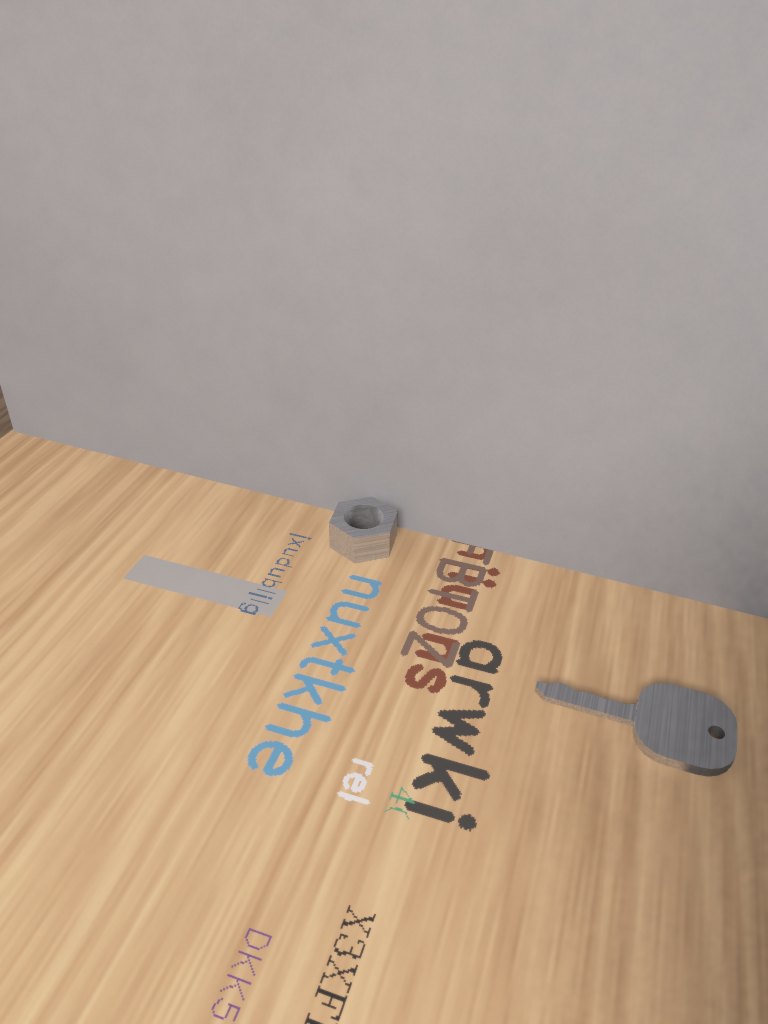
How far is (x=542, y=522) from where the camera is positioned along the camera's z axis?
0.246m

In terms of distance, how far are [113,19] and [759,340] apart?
178 millimetres

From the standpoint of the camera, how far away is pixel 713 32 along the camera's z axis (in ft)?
0.538

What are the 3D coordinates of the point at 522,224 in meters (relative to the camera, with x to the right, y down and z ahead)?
(0.034, -0.070, 0.199)

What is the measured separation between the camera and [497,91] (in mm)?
184

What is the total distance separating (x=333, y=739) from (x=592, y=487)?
101mm

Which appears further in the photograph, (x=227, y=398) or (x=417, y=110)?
(x=227, y=398)

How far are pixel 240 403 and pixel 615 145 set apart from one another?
0.134 meters

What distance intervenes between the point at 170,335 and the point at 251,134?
0.070 metres

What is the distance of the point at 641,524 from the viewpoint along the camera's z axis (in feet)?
0.768

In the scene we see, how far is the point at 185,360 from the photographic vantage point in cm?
26.0

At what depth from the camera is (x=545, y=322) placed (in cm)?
21.0

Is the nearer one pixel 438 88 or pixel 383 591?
pixel 438 88

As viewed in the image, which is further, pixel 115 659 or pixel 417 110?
pixel 115 659

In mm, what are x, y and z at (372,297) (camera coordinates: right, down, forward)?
(-3, -59, 224)

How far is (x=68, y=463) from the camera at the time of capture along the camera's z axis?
0.293 metres

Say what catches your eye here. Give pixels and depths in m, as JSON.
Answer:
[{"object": "key", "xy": [664, 724], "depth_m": 0.202}]

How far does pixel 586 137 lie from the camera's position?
0.600 ft
